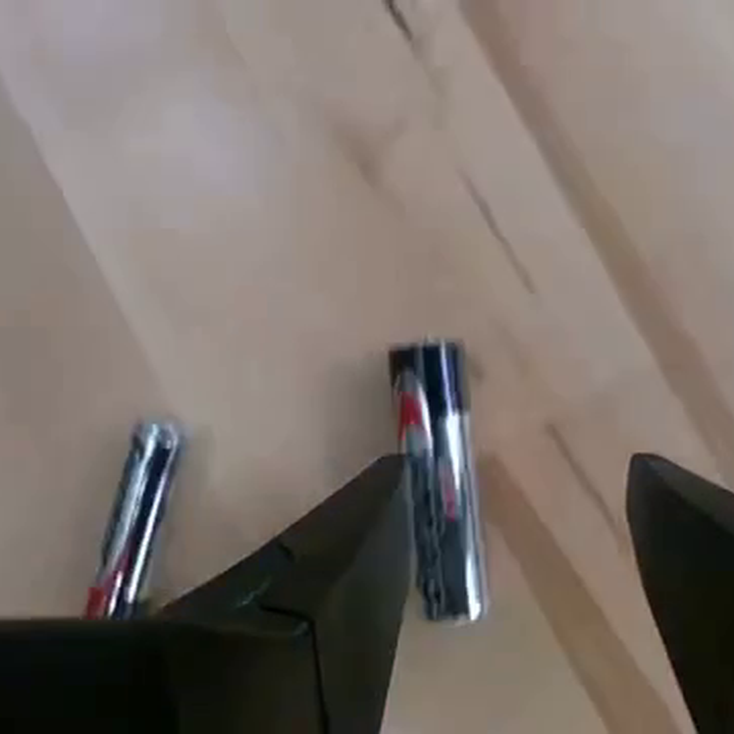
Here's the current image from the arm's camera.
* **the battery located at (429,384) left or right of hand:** left
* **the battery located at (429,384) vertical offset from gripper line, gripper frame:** up by 1.1 cm
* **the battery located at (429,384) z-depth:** 12.0 cm
